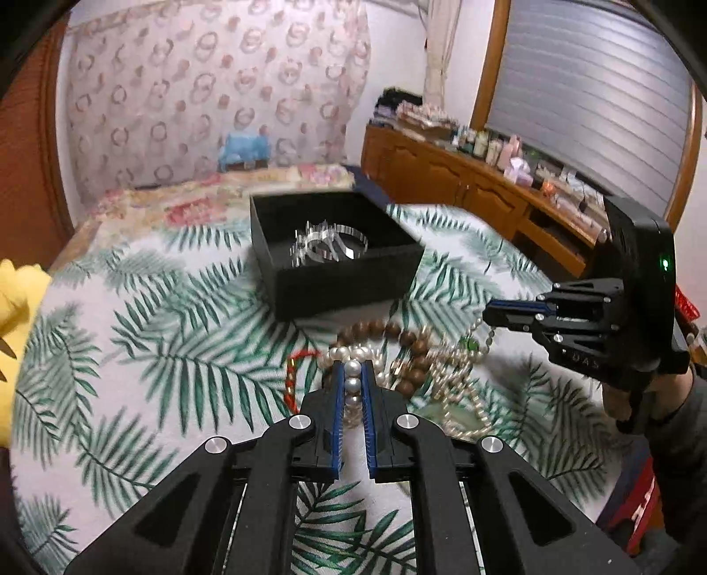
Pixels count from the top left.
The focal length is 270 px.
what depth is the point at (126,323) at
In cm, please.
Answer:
About 17.8 cm.
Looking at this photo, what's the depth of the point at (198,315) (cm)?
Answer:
About 20.2 cm.
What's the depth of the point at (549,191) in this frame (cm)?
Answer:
About 109.9 cm.
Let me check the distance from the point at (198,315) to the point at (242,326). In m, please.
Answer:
About 0.043 m.
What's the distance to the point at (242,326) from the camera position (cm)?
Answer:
About 20.3 cm.
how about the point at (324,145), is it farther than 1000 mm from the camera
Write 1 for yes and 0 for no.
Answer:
1
